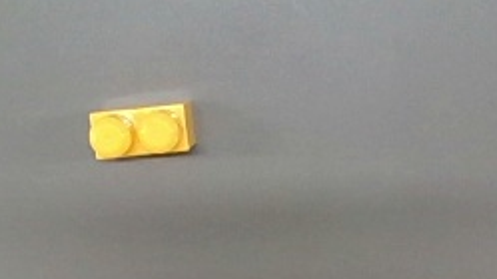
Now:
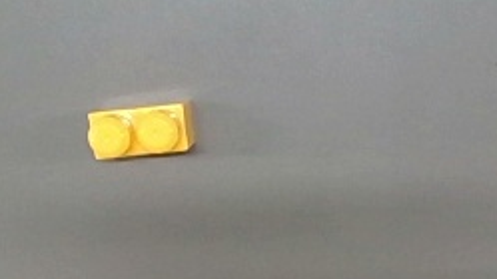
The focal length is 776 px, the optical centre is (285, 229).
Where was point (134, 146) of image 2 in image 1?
[135, 146]
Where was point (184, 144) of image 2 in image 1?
[185, 144]
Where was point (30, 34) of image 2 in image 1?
[32, 35]
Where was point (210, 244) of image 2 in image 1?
[211, 244]
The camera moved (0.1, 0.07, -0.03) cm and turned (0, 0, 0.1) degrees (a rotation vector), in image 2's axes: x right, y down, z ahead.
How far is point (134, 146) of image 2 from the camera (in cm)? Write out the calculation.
Match in image 1: (135, 146)
Lens distortion: small
Corrected for the turn = (135, 146) rotated by (0, 0, -0.1) degrees = (135, 146)
Shift in x = 135 - 134 = 1 px, too small to triangulate
Estimated depth ~ 51.3 cm
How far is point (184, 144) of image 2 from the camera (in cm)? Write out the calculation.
Match in image 1: (185, 144)
Lens distortion: small
Corrected for the turn = (185, 144) rotated by (0, 0, -0.1) degrees = (185, 144)
Shift in x = 185 - 184 = 1 px, too small to triangulate
Estimated depth ~ 51.5 cm
